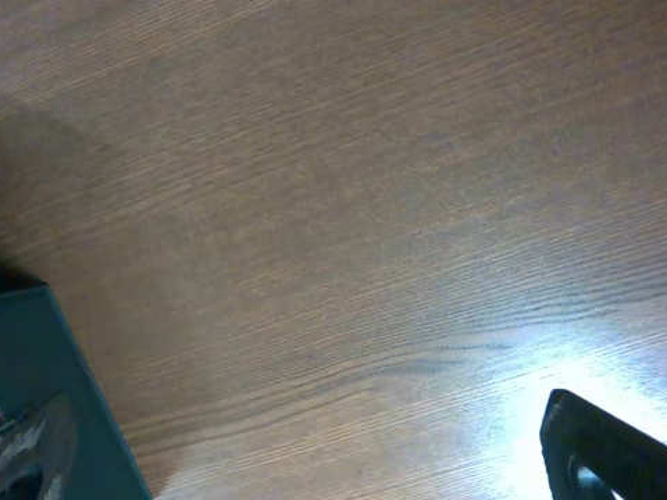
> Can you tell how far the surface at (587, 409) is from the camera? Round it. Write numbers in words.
Eight centimetres.
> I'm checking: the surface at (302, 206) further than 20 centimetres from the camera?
Yes.
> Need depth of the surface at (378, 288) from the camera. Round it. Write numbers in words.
Thirty-two centimetres.
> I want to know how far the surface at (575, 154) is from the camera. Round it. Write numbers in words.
Thirty-one centimetres.
